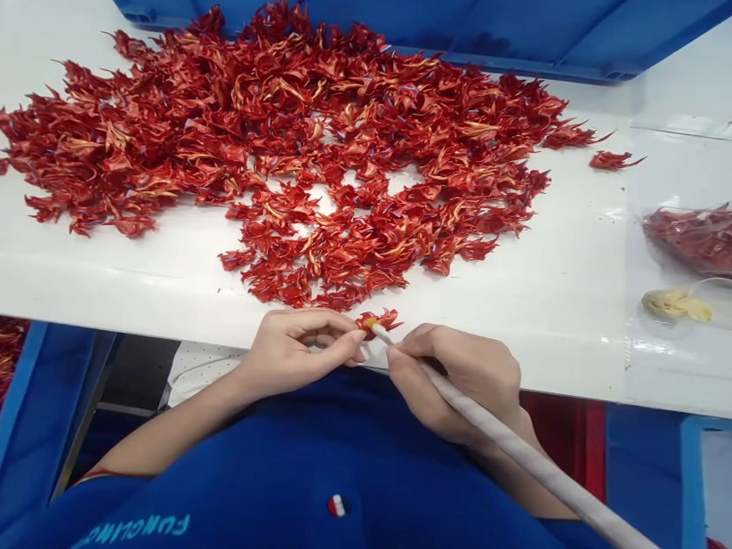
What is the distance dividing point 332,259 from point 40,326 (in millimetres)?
410

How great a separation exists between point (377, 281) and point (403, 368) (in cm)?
10.2

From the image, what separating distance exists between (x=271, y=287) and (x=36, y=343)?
36.0cm

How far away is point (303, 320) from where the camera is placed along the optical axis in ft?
0.661

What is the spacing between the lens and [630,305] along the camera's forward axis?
33.3 cm

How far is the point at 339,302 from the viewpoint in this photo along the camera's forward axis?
0.822 ft

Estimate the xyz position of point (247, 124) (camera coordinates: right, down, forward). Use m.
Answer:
(-0.119, -0.202, 0.258)

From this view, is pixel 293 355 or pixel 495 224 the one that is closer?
pixel 293 355

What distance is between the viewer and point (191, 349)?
0.326 meters

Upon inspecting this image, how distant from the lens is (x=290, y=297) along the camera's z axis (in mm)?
239

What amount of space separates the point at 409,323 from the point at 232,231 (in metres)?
0.211

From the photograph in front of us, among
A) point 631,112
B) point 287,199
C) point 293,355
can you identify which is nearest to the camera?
point 293,355

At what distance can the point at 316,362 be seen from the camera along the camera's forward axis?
19.6 centimetres

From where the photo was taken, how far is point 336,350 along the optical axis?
0.204 meters

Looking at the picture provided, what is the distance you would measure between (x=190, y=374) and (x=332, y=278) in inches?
10.32

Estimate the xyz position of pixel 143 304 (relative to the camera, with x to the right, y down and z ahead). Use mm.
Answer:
(-210, 38, 230)

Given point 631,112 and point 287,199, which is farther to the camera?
point 631,112

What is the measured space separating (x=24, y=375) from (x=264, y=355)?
0.386 meters

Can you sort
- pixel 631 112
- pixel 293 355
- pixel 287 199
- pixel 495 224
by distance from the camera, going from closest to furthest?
pixel 293 355 < pixel 287 199 < pixel 495 224 < pixel 631 112

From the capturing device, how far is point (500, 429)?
0.144m

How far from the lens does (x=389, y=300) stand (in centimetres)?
27.9

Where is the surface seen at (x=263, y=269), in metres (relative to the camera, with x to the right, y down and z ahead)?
(-0.094, -0.006, 0.243)
